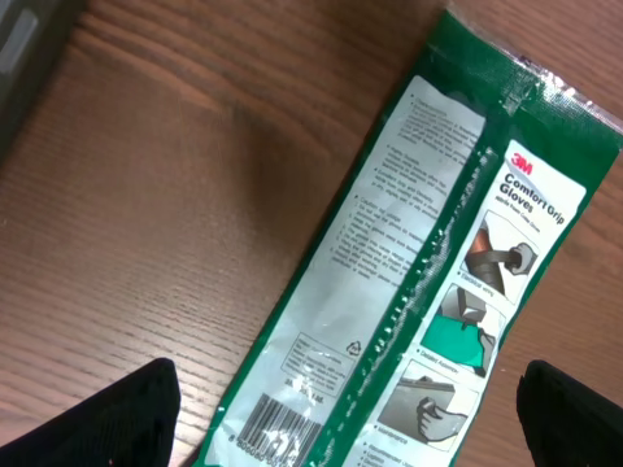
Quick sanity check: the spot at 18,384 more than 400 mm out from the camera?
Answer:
No.
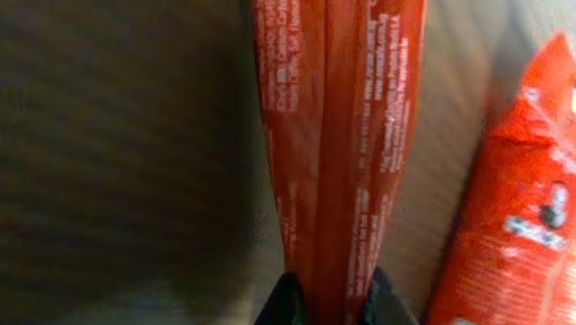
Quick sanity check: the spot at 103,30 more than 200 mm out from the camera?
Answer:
No.
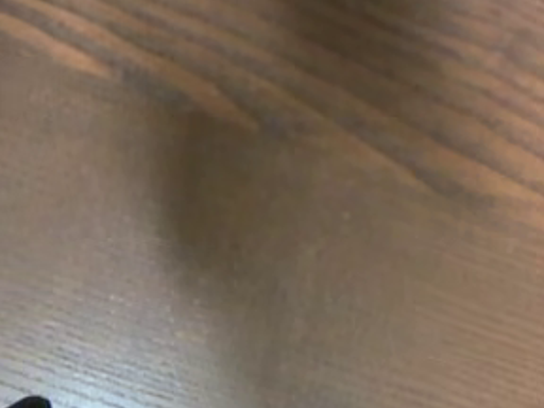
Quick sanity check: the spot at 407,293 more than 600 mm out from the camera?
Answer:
No.
